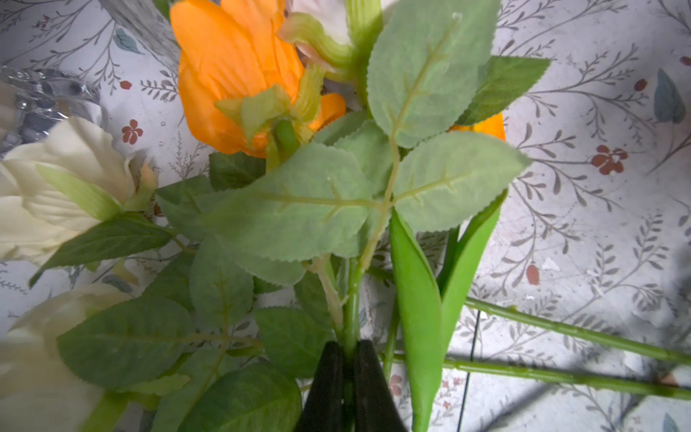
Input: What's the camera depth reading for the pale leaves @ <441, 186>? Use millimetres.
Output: 93
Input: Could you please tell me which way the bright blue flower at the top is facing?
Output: The bright flower at the top is actually orange, not blue, and it points upward.
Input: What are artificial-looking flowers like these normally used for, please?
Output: Decorating a room or table
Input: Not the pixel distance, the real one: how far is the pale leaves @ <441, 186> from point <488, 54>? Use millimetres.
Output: 45
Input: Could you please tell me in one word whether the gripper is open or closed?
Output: Closed
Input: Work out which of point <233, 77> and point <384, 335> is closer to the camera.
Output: point <233, 77>
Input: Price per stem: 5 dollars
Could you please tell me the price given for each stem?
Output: 5 dollars per stem
